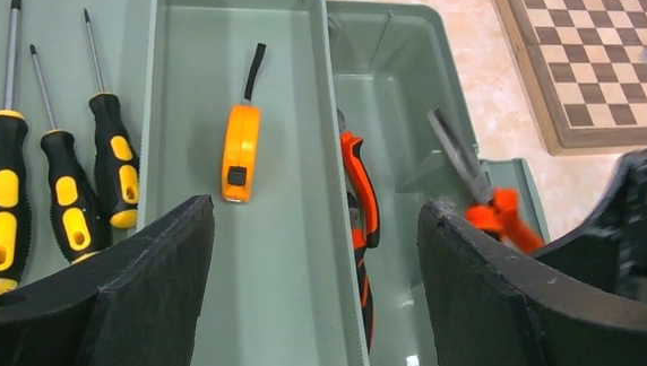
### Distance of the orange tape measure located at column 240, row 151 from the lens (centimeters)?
31.5

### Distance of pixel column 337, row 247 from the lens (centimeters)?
34.4

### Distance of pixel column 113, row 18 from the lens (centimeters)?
32.0

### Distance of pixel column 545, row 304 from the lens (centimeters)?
7.5

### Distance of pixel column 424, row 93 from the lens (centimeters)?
51.0

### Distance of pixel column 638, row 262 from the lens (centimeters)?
21.5

